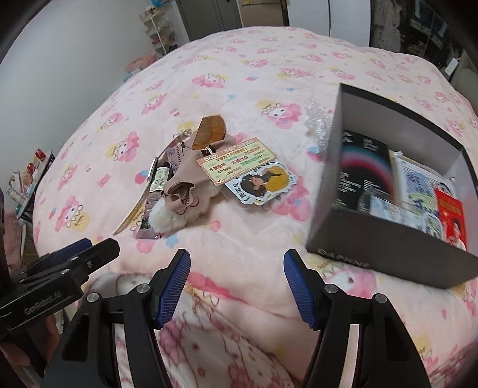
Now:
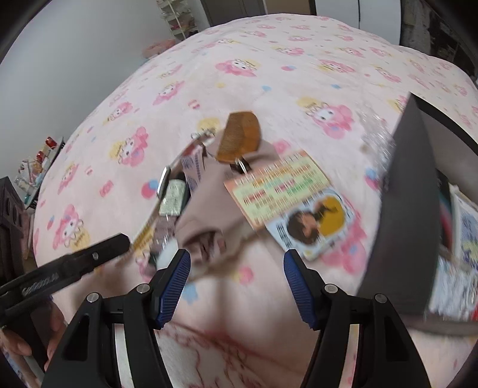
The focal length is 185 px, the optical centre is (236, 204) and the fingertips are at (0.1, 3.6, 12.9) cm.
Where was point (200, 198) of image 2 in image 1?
[179, 170]
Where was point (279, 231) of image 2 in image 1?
[235, 187]
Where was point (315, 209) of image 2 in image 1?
[262, 173]
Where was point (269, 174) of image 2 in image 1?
[228, 153]
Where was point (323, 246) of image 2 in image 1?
[270, 198]
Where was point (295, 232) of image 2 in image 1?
[247, 188]
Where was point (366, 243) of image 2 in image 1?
[309, 198]
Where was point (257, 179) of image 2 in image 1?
[220, 156]
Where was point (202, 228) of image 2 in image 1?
[180, 182]
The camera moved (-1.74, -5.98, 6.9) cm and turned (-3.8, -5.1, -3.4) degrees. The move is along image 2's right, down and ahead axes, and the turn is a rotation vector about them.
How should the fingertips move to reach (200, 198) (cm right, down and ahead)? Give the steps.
In image 1: (179, 170)
Lens distortion: small
Corrected for the turn = (179, 170) rotated by (3.8, 5.1, 3.4) degrees = (198, 155)
Shift in y = 155 − 198 = -43 px
Pixels from centre = 155 − 204 = -49 px
Depth = (focal length × move down − pixels from centre × move ahead) ÷ shift = (185 × (-5.98) − (-49) × 6.9) ÷ (-43) = (-1106.3 − (-338.1)) ÷ (-43) = -768.2 ÷ (-43) = 17.9 cm
Right of the camera = (x − centre x) × depth ÷ focal length = (200 − 236) × 17.9 ÷ 185 = -3.5 cm
Down from the camera = (y − centre y) × depth ÷ focal length = (198 − 204) × 17.9 ÷ 185 = -0.6 cm
Offset = (right, down, depth) − fingertips = (-3.5, -0.6, 17.9) − (0.1, 3.6, 12.9) = (-3.6, -4.2, 5.0) cm
Would the fingertips close on that exact spot? no
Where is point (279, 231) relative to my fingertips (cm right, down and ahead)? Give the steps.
In image 1: (235, 187)
Lens distortion: small
Corrected for the turn = (235, 187) rotated by (3.8, 5.1, 3.4) degrees = (253, 175)
Shift in y = 175 − 231 = -56 px
Pixels from centre = 175 − 204 = -29 px
Depth = (focal length × move down − pixels from centre × move ahead) ÷ shift = (185 × (-5.98) − (-29) × 6.9) ÷ (-56) = (-1106.3 − (-200.1)) ÷ (-56) = -906.2 ÷ (-56) = 16.2 cm
Right of the camera = (x − centre x) × depth ÷ focal length = (279 − 236) × 16.2 ÷ 185 = 3.8 cm
Down from the camera = (y − centre y) × depth ÷ focal length = (231 − 204) × 16.2 ÷ 185 = 2.4 cm
Offset = (right, down, depth) − fingertips = (3.8, 2.4, 16.2) − (0.1, 3.6, 12.9) = (3.7, -1.2, 3.3) cm
Would the fingertips close on that exact spot? no
